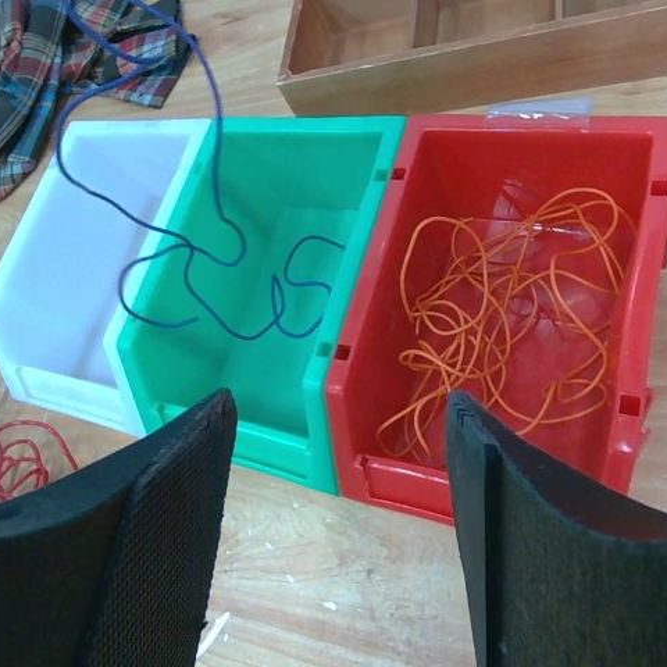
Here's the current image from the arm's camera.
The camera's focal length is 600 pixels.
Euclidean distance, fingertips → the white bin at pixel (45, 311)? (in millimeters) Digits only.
313
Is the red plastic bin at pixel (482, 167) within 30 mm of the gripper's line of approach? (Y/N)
N
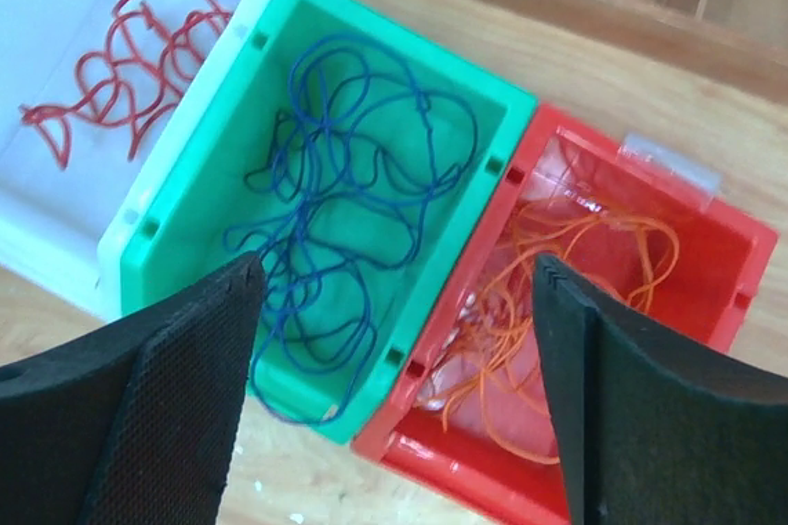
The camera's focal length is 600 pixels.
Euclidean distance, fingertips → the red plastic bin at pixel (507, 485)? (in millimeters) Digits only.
178
